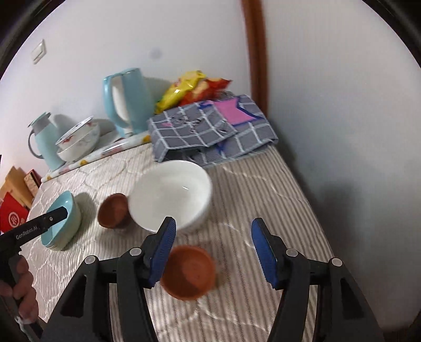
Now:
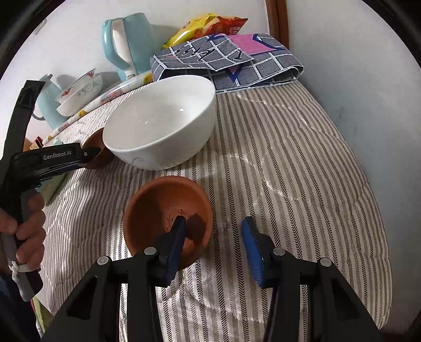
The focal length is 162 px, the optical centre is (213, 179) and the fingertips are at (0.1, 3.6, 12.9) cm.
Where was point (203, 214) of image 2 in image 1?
[208, 267]
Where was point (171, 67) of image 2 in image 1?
[171, 146]
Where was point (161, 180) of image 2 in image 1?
[177, 248]
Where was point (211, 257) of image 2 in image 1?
[215, 291]
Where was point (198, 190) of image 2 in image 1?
[203, 252]
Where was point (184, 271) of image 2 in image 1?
[198, 299]
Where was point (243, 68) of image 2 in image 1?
[228, 139]
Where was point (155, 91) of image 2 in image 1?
[162, 172]
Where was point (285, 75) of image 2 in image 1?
[261, 147]
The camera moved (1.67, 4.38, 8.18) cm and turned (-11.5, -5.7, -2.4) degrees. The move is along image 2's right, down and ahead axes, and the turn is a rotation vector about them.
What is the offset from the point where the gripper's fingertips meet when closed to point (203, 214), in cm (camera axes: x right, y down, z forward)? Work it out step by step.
Same point in image 1: (208, 267)
Lens distortion: noticeable, but triangulation still works here
With the camera's turn undone = (208, 267) rotated by (11.5, 5.7, 2.4) degrees = (221, 229)
Disparity in x = 221 - 203 = 18 px
Pixels from centre = 221 - 213 = 8 px
Depth = (focal length * move right - pixels from centre * move ahead) / disparity = (162 * 1.67 - 8 * 8.18) / 18 = (270.54 - 65.44) / 18 = 205.1 / 18 = 11.4 cm
Right of the camera = (x - centre x) * depth / focal length = (203 - 213) * 11.4 / 162 = -0.7 cm
Down from the camera = (y - centre y) * depth / focal length = (214 - 179) * 11.4 / 162 = 2.5 cm
From the fingertips = (right, down, depth) - fingertips = (-0.7, 2.5, 11.4) - (0.1, 3.6, 12.9) = (-0.8, -1.1, -1.5) cm
Between the fingers? maybe
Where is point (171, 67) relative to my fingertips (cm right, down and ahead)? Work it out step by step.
Same point in image 1: (171, 146)
Lens distortion: too large to triangulate
Estimated depth: about 18.4 cm
Right of the camera: about -6.1 cm
Down from the camera: about -15.8 cm
From the fingertips = (right, down, depth) - fingertips = (-6.1, -15.8, 18.4) - (0.1, 3.6, 12.9) = (-6.2, -19.4, 5.5) cm
Between the fingers? no
